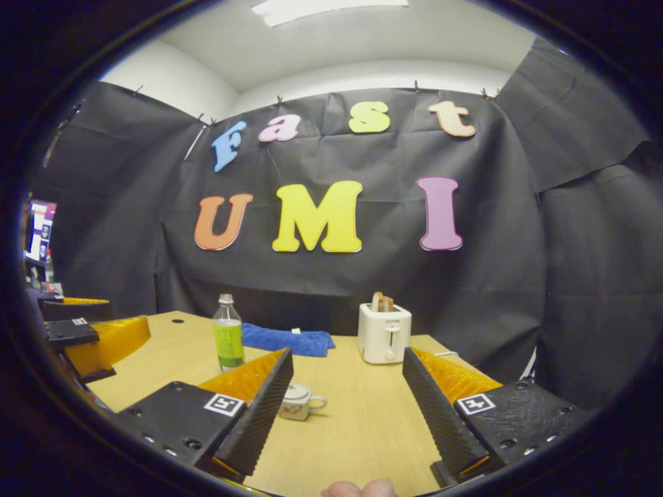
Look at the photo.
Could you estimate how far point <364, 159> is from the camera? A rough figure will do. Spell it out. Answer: Nine hundred thirty-five millimetres
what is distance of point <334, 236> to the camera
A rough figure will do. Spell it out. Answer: Eight hundred seventy-nine millimetres
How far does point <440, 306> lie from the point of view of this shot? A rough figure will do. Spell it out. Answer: Seven hundred fifty-three millimetres
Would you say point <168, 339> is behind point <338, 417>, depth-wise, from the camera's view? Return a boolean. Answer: True
